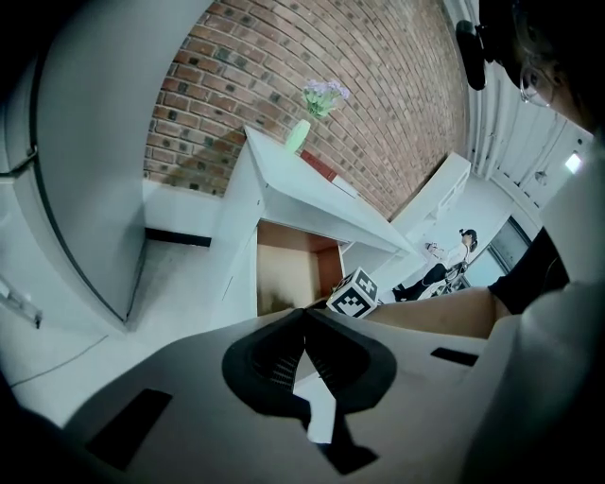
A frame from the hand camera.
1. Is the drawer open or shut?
The drawer is open.
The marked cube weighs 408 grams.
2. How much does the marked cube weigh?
The marked cube weighs 408 grams.
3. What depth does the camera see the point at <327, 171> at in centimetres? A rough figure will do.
48
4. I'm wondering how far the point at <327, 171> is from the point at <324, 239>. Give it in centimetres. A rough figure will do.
24
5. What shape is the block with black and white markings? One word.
Cube
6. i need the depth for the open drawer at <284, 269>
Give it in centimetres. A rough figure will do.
43
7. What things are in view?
Brick wall, flowers in a vase, white cabinet, drawer, marked cube, people, gripper
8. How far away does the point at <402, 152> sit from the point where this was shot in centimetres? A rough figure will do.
99
